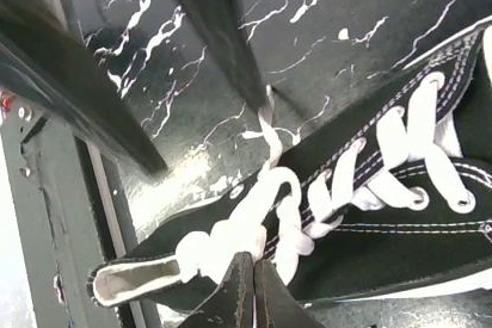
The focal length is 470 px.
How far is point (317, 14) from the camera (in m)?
0.244
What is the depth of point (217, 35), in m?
0.121
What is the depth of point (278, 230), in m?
0.171
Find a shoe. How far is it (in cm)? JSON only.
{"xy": [477, 173], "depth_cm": 15.2}
